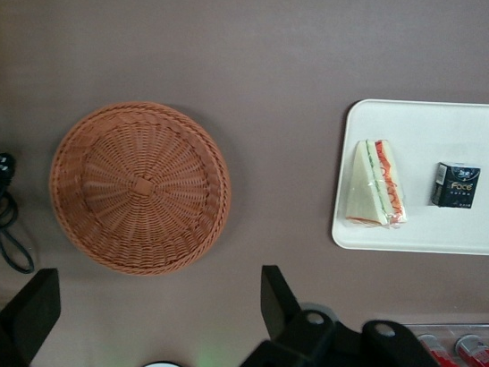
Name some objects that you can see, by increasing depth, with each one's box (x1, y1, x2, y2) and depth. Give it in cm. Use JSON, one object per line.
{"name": "wrapped sandwich", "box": [346, 140, 407, 226], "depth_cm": 54.4}
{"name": "small black box", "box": [432, 163, 480, 209], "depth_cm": 57.2}
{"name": "white tray", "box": [333, 99, 489, 255], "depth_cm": 58.1}
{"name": "round wicker basket", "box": [50, 102, 231, 275], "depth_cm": 59.7}

